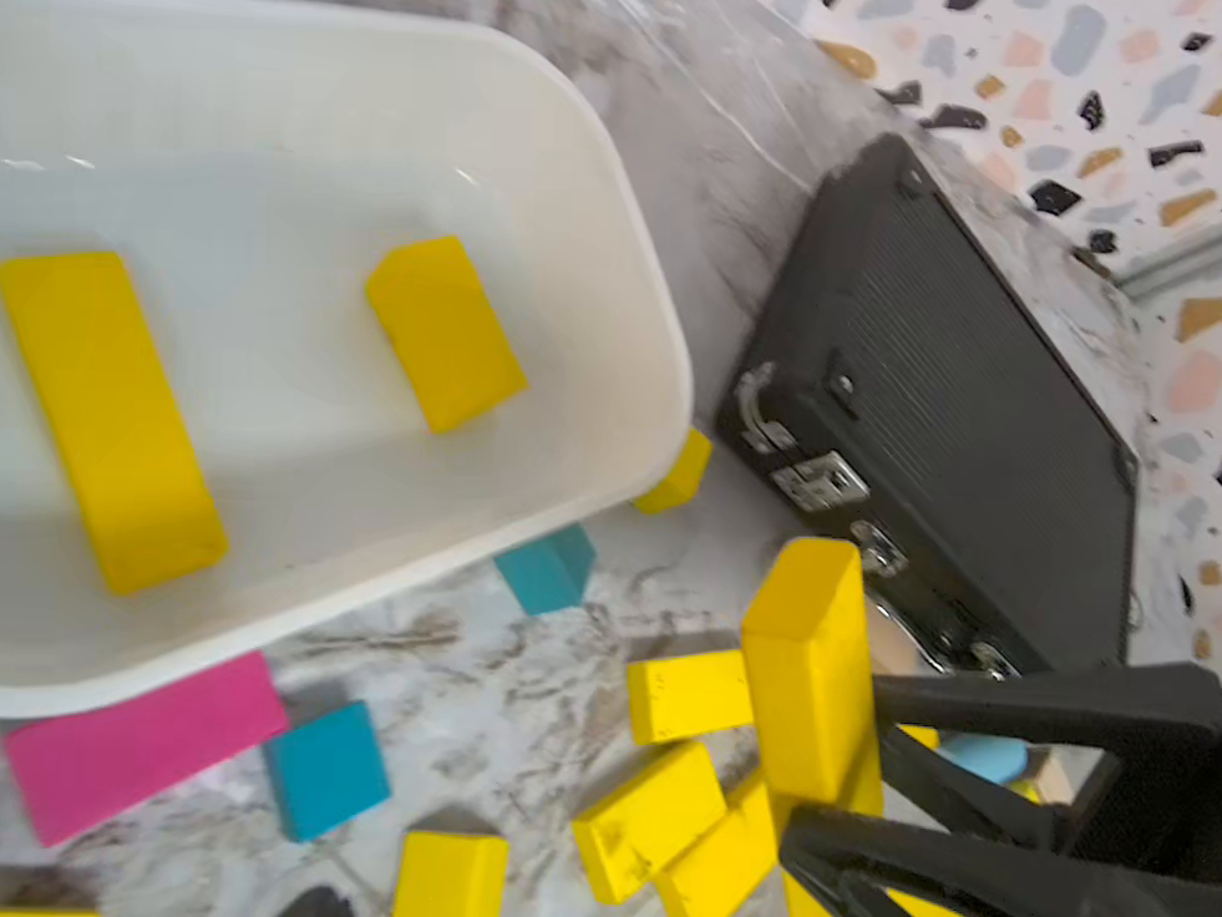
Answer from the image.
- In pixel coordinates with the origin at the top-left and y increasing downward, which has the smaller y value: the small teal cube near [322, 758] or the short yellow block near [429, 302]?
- The short yellow block.
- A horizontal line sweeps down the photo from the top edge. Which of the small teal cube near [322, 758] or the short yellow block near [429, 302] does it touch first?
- The short yellow block.
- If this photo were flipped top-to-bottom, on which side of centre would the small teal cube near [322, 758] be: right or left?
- Left.
